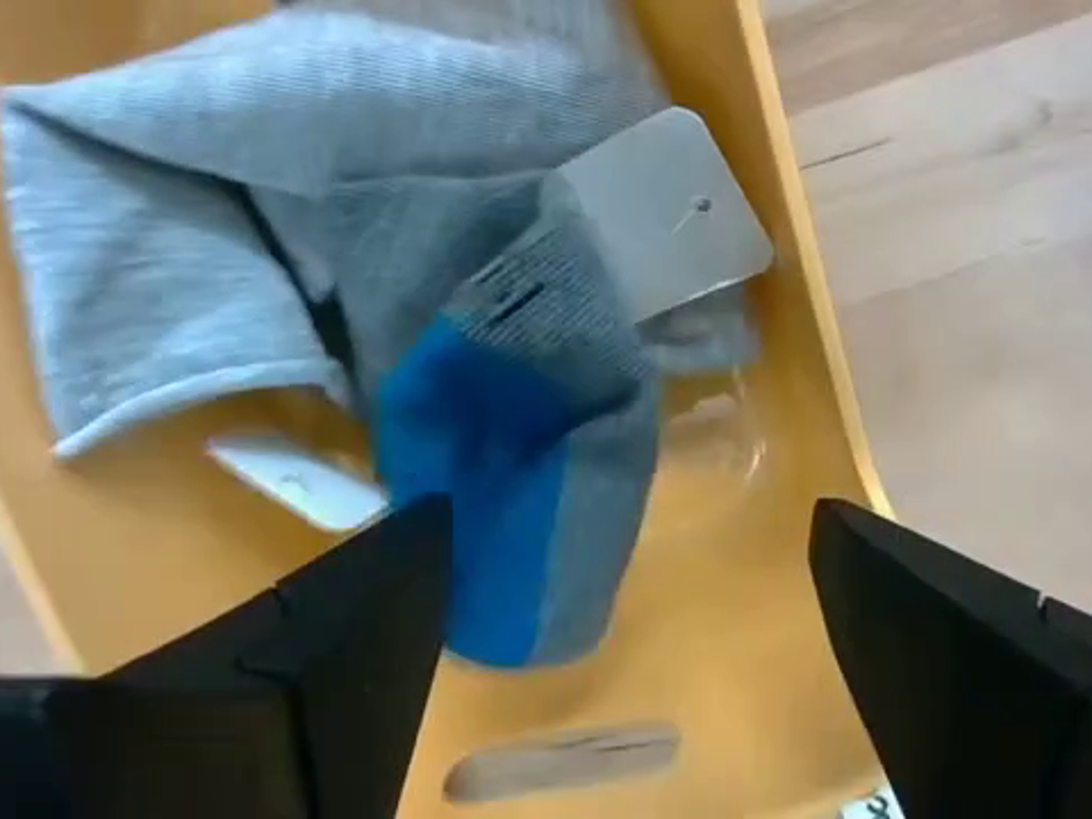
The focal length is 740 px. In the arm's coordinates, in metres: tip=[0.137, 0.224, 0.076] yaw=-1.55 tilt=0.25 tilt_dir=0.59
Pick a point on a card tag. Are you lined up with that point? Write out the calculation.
Card tag: at (665, 210)
Going straight down, the gripper lands at: (640, 507)
Error right in the image: about 0.004 m
Error up in the image: about 0.053 m
Image right, in the arm's axes = (cos(yaw), sin(yaw)) = (cos(-1.55), sin(-1.55)) = (0.021, -1.000)
Image up, in the arm's axes = (-sin(yaw), cos(yaw)) = (1.000, 0.021)
Move = error right * image right + error up * image up = 0.004 * (0.021, -1.000) + 0.053 * (1.000, 0.021) = (0.053, -0.003) m
Target = tip + move = (0.137, 0.224) + (0.053, -0.003) = (0.190, 0.221) m
Length of the move = sqrt(0.053^2 + (-0.003)^2) = 0.053 m
Lined up (within 0.02 m)? 0.053 >= 0.02, so no
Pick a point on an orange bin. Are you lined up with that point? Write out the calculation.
Orange bin: at (790, 456)
Going straight down, the gripper lands at: (640, 507)
Error right in the image: about 0.033 m
Error up in the image: about 0.001 m
Image right, in the arm's axes = (cos(yaw), sin(yaw)) = (cos(-1.55), sin(-1.55)) = (0.021, -1.000)
Image up, in the arm's axes = (-sin(yaw), cos(yaw)) = (1.000, 0.021)
Move = error right * image right + error up * image up = 0.033 * (0.021, -1.000) + 0.001 * (1.000, 0.021) = (0.002, -0.033) m
Target = tip + move = (0.137, 0.224) + (0.002, -0.033) = (0.139, 0.191) m
Length of the move = sqrt(0.002^2 + (-0.033)^2) = 0.033 m
Lined up (within 0.02 m)? 0.033 >= 0.02, so no
